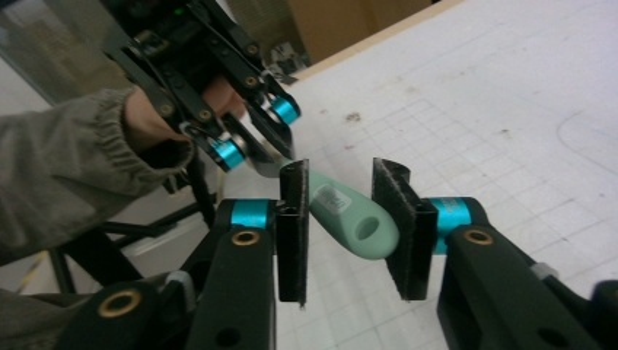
**Question:** How far does pixel 534,250 lie from the point of view of this shot? Tell me briefly.
**Answer:** Relative to the camera, pixel 534,250 sits at a depth of 180 millimeters.

**Question:** How far does pixel 385,156 lie from the point of view of this shot? Tell me briefly.
**Answer:** Relative to the camera, pixel 385,156 sits at a depth of 293 millimeters.

**Question:** How far does pixel 111,91 lie from the point of view of this shot? Tell me briefly.
**Answer:** Relative to the camera, pixel 111,91 sits at a depth of 288 millimeters.

**Question:** How far does pixel 248,25 lie from the point of view of this shot? Tell me briefly.
**Answer:** Relative to the camera, pixel 248,25 sits at a depth of 2324 millimeters.

**Question:** How far does pixel 337,169 lie from the point of view of this shot? Tell me briefly.
**Answer:** Relative to the camera, pixel 337,169 sits at a depth of 307 millimeters.

**Question:** How far does pixel 134,250 lie from the point of view of this shot? Tell me briefly.
**Answer:** Relative to the camera, pixel 134,250 sits at a depth of 1489 millimeters.

**Question:** So how far away from us is pixel 155,250 in this picture? Tell me briefly.
**Answer:** From where the picture was taken, pixel 155,250 is about 1432 millimeters away.

**Question:** What is the direct line distance between pixel 534,250 and pixel 248,25? Tell me briefly.
**Answer:** Measured in 3D, the distance from pixel 534,250 to pixel 248,25 is 2495 millimeters.

